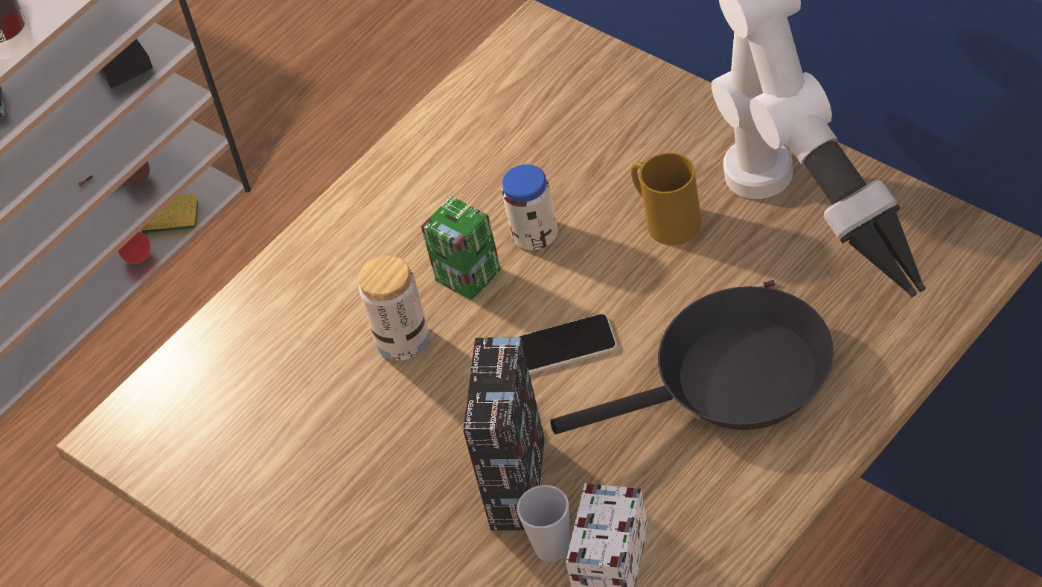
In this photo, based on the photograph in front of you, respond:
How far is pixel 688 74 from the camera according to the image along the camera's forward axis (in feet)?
12.141

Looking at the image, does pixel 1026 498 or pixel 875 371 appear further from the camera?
pixel 1026 498

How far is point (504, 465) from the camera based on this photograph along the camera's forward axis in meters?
3.088

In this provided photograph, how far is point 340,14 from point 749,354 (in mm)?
2101

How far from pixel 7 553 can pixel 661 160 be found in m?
1.614

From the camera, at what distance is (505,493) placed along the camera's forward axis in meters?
3.136

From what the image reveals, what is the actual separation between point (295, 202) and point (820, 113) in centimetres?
183.0

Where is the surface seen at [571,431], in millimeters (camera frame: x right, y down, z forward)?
(69, 190, 3293)

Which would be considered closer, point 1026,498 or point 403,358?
point 403,358

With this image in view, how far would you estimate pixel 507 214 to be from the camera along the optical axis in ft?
11.421

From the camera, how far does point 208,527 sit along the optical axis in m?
3.279

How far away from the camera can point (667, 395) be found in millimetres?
3258

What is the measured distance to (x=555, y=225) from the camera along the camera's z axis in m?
3.506

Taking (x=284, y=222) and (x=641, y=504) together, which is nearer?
(x=641, y=504)

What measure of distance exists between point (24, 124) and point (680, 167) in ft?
4.633

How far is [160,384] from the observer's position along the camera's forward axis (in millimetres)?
3455

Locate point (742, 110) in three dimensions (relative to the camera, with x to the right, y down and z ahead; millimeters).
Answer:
(311, -257, 3373)

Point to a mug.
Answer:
[669,197]

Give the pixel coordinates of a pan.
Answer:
[733,361]
